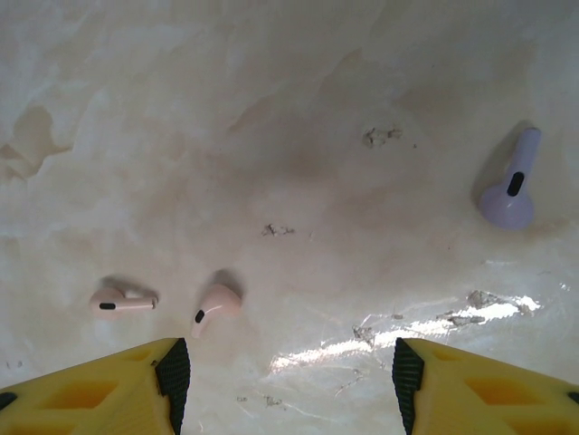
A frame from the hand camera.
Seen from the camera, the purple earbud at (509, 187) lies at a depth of 11 cm.
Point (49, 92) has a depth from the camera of 16 cm.
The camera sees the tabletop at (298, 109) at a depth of 13 cm.
